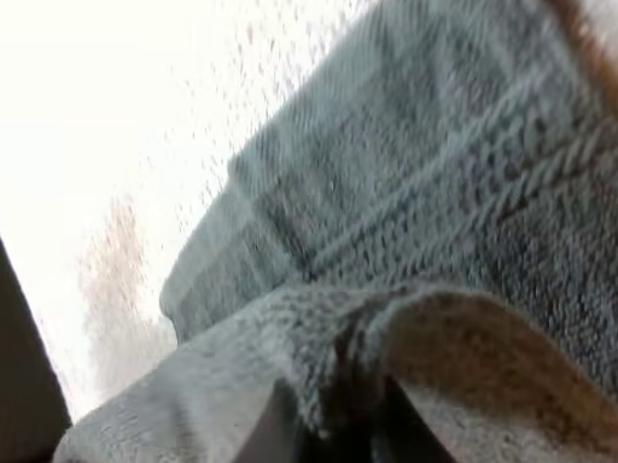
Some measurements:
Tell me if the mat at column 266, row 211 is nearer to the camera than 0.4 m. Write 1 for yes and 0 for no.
1

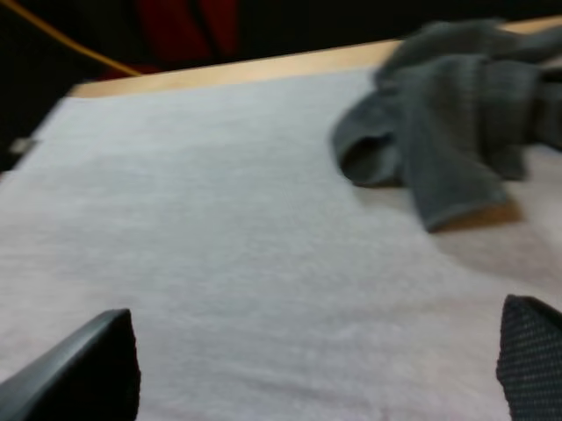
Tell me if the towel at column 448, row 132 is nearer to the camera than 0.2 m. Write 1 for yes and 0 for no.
0

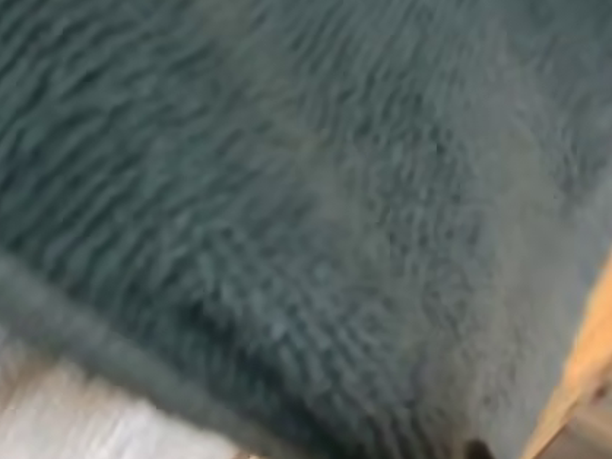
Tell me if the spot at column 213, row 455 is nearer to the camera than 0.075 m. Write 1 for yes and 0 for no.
0

